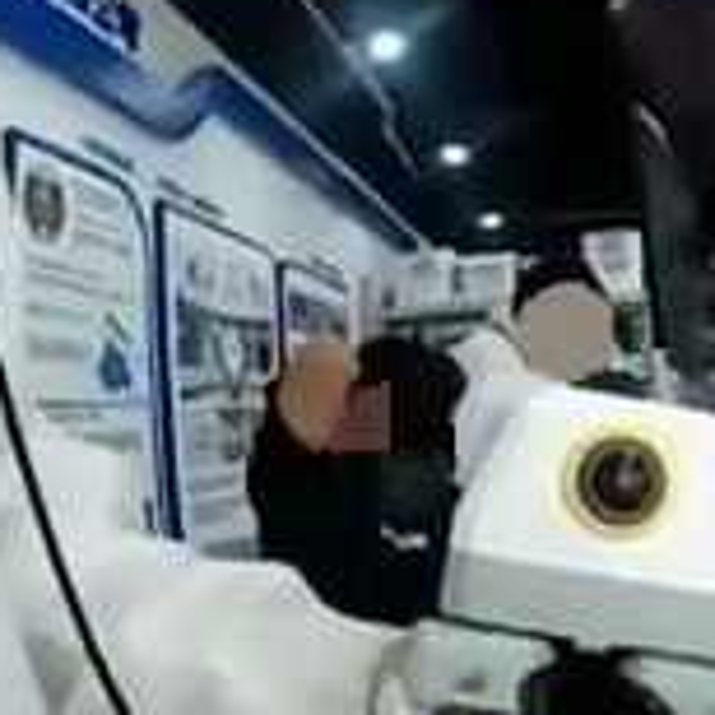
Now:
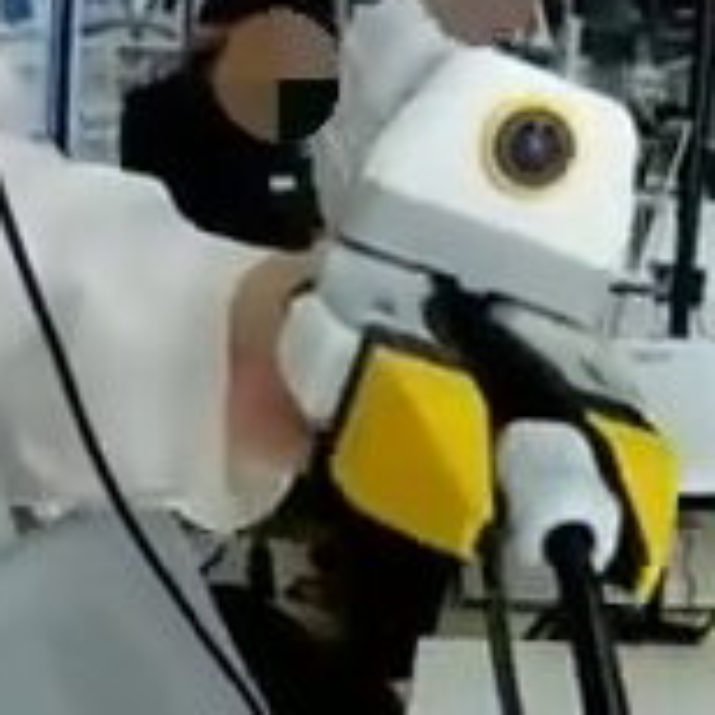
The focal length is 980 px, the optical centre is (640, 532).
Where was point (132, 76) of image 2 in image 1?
[235, 439]
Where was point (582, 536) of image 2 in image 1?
moved
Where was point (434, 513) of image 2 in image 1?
moved
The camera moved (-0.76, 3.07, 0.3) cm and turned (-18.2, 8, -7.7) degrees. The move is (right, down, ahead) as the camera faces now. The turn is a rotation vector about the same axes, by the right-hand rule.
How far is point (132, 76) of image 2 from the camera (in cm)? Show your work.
Same point in image 1: (235, 439)
Lens distortion: too large to triangulate
Estimated depth ≈ 238.9 cm
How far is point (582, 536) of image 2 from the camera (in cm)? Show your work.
Same point in image 1: it moved, so can't triangulate
Estimated depth ≈ 16.6 cm
